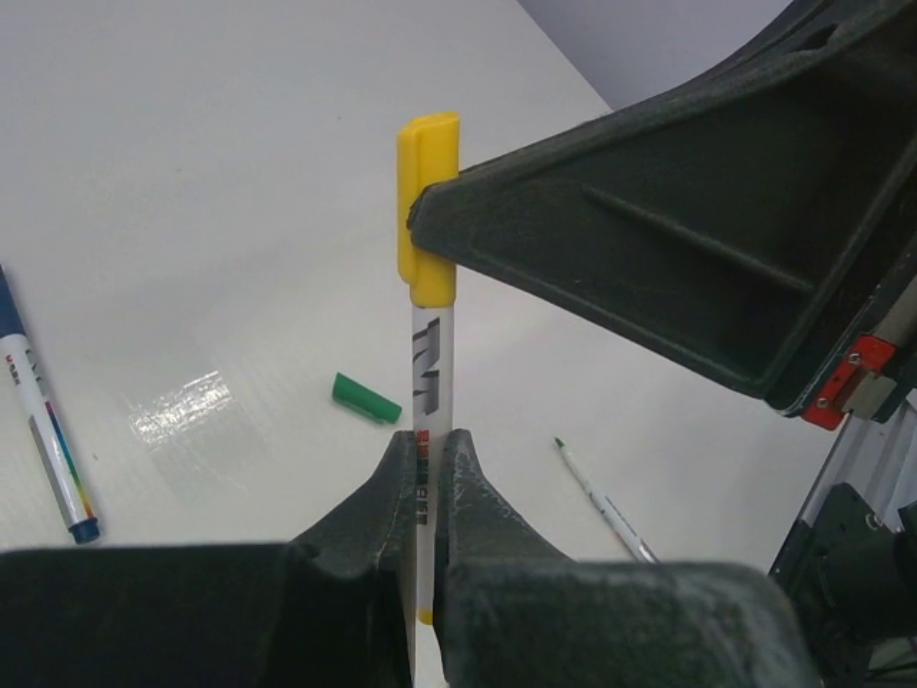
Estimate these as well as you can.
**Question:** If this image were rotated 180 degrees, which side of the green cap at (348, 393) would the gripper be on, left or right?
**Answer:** left

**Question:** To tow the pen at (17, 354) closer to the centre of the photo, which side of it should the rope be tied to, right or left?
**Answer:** right

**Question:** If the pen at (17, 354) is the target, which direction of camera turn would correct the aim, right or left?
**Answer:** left

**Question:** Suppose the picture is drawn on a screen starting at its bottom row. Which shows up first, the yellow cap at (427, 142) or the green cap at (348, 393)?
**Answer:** the green cap

